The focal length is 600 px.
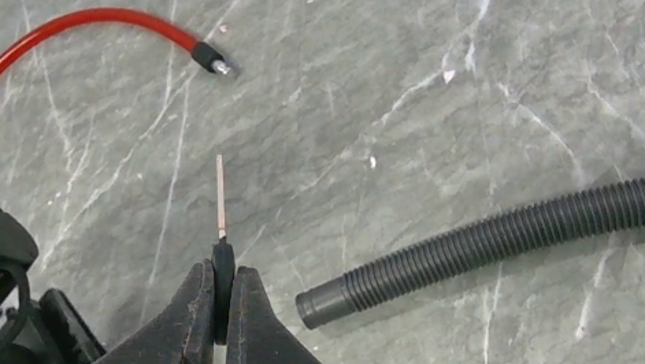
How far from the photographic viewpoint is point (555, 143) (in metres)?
0.36

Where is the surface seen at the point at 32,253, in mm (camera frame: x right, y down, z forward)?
(-123, 30, 236)

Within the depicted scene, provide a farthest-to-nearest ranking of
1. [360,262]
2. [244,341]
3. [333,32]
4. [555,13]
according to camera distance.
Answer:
[333,32], [555,13], [360,262], [244,341]

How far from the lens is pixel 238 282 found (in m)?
0.13

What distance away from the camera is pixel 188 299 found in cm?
11.4

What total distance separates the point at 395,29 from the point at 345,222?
0.15 m

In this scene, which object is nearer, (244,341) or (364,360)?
(244,341)

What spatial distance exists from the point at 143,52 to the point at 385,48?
0.22m

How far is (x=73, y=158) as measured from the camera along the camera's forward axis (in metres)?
0.49

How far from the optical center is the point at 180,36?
49.0 cm

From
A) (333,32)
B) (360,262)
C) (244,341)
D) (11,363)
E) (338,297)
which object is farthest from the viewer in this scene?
(333,32)

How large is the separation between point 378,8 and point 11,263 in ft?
1.04

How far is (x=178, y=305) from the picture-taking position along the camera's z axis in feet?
0.35

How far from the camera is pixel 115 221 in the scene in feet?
1.48

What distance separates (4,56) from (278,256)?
1.283 feet

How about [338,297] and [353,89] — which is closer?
[338,297]

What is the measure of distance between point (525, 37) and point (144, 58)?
0.31 m

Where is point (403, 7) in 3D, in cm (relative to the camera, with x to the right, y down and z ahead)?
(5.5, -12.3, 43.7)

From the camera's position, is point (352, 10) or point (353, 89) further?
point (352, 10)

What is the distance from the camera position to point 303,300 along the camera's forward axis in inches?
13.73

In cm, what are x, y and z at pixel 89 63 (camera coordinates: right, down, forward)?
(-21.7, -11.0, 53.4)

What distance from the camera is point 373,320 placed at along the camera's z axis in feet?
1.16

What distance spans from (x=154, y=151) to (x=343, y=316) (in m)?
0.21
